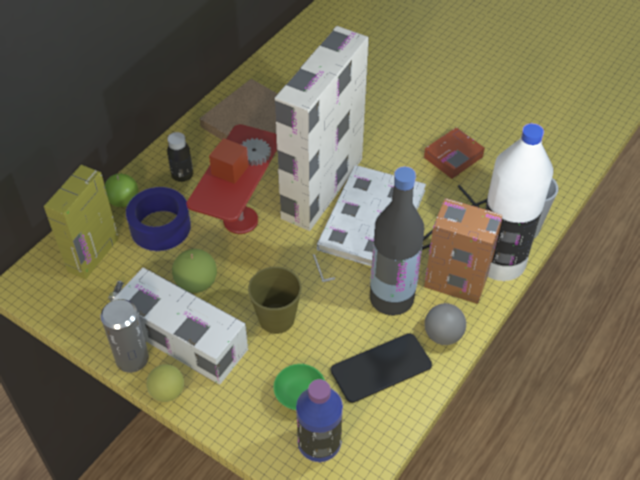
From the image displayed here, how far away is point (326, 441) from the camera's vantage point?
4.264ft

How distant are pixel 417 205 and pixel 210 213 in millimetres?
397

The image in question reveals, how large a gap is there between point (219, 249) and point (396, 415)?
434 mm

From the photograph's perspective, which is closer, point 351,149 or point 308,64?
point 308,64

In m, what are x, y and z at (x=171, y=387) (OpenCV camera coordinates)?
(-0.223, 0.221, 1.375)

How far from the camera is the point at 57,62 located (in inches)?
60.57

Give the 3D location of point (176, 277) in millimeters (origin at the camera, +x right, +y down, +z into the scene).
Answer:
(-235, 61, 1502)

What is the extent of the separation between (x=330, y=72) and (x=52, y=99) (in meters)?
0.490

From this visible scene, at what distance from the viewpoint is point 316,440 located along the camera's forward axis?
1294 millimetres

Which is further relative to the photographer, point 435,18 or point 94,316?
point 435,18

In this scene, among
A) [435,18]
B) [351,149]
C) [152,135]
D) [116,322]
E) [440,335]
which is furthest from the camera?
[435,18]

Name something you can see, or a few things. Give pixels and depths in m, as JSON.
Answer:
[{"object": "bowl", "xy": [294, 383], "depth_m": 1.427}]

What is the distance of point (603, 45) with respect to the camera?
194.3 centimetres

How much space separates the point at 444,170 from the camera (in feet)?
5.592

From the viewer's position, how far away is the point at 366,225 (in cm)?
161.0

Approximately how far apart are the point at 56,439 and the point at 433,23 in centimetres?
126.4

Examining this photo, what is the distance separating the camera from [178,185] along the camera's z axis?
1692 mm

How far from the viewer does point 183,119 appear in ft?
5.910
